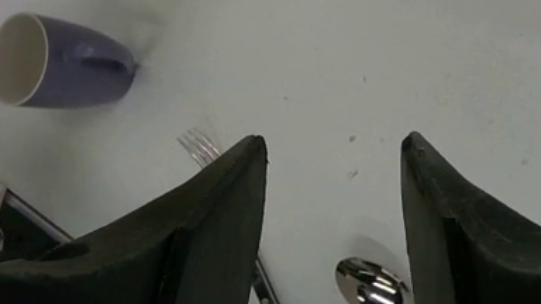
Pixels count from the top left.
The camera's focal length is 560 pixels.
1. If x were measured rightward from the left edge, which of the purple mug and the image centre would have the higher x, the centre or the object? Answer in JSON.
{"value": "the centre"}
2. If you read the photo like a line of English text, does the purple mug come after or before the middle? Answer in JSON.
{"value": "before"}
